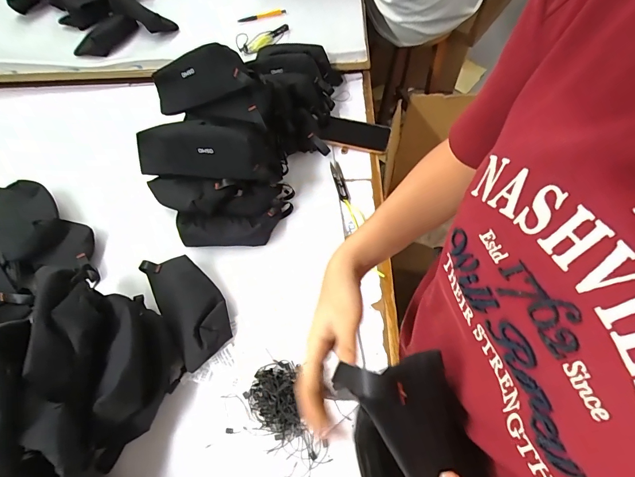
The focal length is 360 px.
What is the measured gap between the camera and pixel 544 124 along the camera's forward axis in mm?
208

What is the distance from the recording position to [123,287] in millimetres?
650

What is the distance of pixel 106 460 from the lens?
19.39 inches

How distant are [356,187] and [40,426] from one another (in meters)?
0.592

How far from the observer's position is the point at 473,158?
0.331m

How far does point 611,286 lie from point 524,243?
4.6 centimetres

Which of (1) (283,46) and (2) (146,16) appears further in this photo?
(2) (146,16)

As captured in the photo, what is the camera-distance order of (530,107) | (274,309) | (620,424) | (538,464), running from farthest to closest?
(274,309) → (530,107) → (538,464) → (620,424)

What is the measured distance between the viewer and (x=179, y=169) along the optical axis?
2.071 ft

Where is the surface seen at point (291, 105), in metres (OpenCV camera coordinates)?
(-0.053, -0.273, 0.737)

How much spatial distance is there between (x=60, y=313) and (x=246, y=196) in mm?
327

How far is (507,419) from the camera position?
22.0 cm

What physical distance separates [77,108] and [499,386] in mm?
1096

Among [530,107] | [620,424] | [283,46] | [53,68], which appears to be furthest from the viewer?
[53,68]

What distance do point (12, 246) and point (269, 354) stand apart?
48.0cm

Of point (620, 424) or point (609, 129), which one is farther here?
point (609, 129)

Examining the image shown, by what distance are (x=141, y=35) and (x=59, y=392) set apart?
83.4 cm

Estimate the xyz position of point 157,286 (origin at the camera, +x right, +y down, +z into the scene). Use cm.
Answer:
(-26.3, 8.0, 59.0)

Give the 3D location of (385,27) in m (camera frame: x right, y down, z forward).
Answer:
(0.212, -0.654, 1.109)

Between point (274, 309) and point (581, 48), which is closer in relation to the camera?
point (581, 48)

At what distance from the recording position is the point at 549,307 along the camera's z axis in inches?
7.31

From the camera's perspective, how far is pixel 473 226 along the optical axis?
23.6 centimetres

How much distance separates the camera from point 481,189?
0.771 feet
